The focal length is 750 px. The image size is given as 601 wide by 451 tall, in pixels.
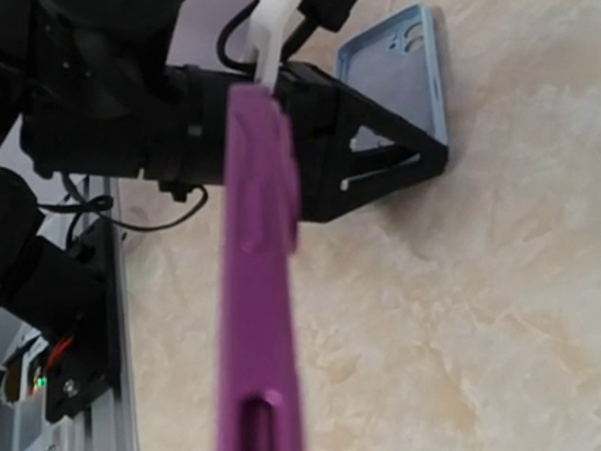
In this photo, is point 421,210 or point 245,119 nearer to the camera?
point 245,119

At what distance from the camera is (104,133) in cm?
32.3

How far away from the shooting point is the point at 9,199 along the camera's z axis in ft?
1.604

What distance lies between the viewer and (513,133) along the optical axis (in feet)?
1.255

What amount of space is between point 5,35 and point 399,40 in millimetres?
294

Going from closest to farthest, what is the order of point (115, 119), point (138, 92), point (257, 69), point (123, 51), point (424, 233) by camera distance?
point (123, 51) < point (138, 92) < point (115, 119) < point (257, 69) < point (424, 233)

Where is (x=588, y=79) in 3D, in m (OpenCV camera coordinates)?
(0.148, -0.074, 0.369)

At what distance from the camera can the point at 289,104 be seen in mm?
324

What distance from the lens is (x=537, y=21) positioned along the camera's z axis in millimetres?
422

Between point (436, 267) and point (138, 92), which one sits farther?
point (436, 267)

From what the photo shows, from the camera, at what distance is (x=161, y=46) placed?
10.86 inches

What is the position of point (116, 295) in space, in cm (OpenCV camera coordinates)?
(-13.8, 5.3, 55.0)

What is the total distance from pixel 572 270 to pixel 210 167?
0.550 feet

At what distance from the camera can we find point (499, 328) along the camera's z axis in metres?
0.319

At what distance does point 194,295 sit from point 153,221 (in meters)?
0.124

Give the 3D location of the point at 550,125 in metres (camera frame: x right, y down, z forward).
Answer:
(0.126, -0.050, 0.368)

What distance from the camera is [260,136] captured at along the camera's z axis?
0.112 metres

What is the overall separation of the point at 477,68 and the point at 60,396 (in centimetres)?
35.4

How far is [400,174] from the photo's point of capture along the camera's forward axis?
1.256 ft

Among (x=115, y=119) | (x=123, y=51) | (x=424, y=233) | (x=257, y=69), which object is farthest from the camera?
(x=424, y=233)

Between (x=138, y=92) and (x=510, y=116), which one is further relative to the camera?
(x=510, y=116)

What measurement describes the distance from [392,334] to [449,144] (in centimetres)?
11.7

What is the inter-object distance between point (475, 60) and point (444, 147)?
0.268ft
